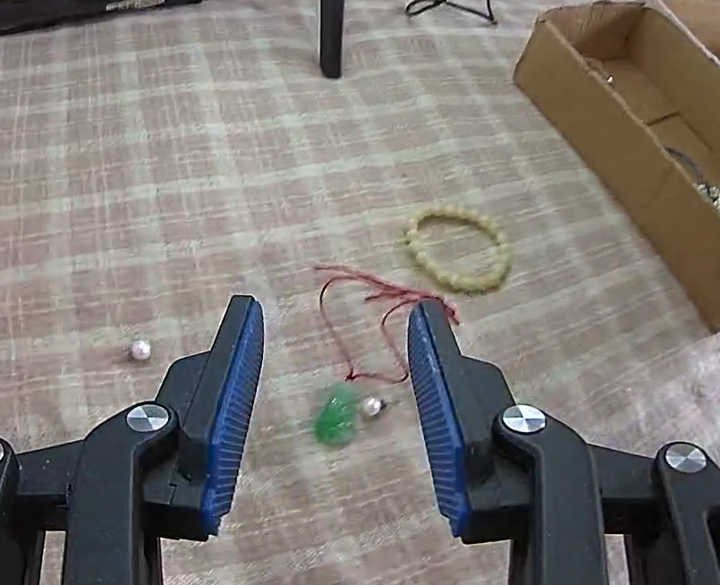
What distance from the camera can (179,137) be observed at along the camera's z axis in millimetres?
299

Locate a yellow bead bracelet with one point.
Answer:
(458,250)

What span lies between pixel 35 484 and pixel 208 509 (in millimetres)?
27

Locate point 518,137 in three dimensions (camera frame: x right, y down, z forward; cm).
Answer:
(11.1, -10.4, 36.1)

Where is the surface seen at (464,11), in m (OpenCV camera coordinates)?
(0.095, -0.240, 0.429)

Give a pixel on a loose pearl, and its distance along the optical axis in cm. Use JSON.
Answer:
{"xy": [140, 351], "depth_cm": 23.6}

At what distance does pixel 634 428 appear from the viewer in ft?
0.891

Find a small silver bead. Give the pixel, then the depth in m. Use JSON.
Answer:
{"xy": [376, 407], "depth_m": 0.250}

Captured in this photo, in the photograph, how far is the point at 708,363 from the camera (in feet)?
0.988

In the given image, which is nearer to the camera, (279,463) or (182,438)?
(182,438)

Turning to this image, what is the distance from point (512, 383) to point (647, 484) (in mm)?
198

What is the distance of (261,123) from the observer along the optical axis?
0.319 meters

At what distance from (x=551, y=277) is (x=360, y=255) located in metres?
0.113

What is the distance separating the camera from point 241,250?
0.902 feet

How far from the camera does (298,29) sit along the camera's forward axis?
37.2 centimetres

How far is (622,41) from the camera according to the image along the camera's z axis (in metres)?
0.429

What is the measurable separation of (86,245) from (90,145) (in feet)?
0.227

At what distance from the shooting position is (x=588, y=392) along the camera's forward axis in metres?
0.277

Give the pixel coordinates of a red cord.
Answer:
[376,301]

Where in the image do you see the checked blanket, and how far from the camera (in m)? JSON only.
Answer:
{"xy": [18, 192], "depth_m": 0.256}

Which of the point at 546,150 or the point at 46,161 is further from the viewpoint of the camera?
the point at 546,150

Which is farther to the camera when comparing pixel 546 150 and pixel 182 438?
pixel 546 150
